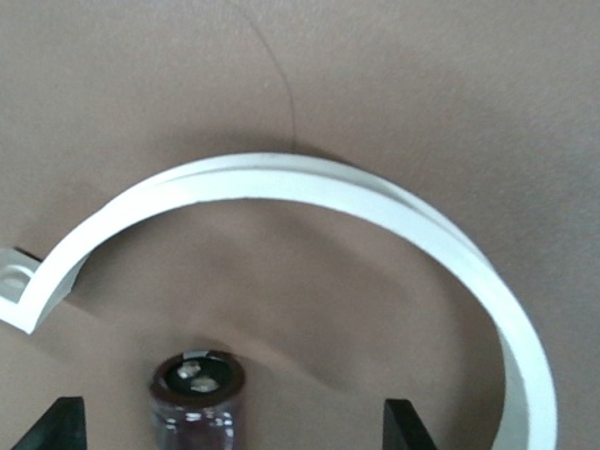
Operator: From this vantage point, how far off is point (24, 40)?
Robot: Approx. 5.5 inches.
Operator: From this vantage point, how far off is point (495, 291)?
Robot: Approx. 5.0 inches.
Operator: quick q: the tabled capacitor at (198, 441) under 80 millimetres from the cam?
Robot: No.
